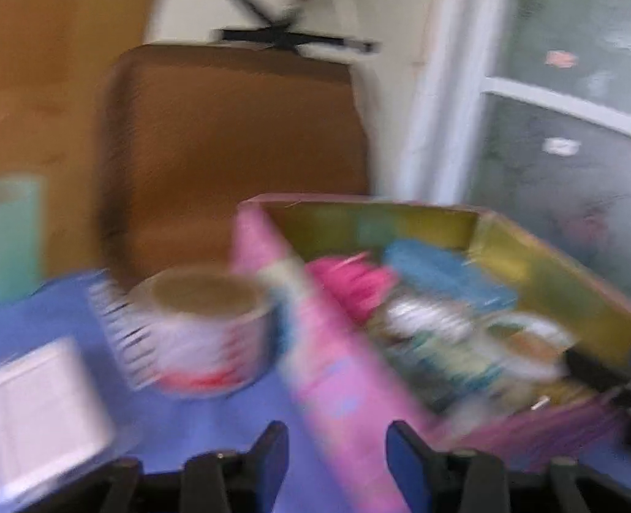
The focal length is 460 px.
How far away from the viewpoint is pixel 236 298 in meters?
0.283

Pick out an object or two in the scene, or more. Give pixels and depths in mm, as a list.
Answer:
- white flat packet [40, 408]: 211 mm
- pink tin box [334, 396]: 239 mm
- teal mug [0, 236]: 328 mm
- wide patterned tape roll [206, 328]: 252 mm

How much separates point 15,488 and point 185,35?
459mm

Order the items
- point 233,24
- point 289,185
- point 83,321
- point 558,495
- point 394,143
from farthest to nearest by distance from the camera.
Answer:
point 394,143 → point 289,185 → point 233,24 → point 83,321 → point 558,495

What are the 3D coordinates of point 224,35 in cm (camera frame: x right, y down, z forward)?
(-10.6, -25.6, 47.6)

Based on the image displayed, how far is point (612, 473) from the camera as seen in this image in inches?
9.45

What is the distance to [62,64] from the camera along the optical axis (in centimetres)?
38.6

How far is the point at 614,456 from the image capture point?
255 millimetres

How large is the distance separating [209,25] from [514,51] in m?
0.397

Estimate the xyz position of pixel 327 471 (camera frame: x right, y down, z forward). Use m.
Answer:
(0.006, 0.115, 0.227)

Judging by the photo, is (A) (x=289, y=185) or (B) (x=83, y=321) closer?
(B) (x=83, y=321)

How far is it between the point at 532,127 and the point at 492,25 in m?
0.162

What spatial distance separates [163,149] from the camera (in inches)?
18.15

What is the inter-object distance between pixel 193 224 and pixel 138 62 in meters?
0.193

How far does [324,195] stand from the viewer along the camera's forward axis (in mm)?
600

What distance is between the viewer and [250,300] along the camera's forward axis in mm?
283

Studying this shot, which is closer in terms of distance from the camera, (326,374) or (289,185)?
(326,374)

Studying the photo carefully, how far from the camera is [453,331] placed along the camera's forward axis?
0.312 meters
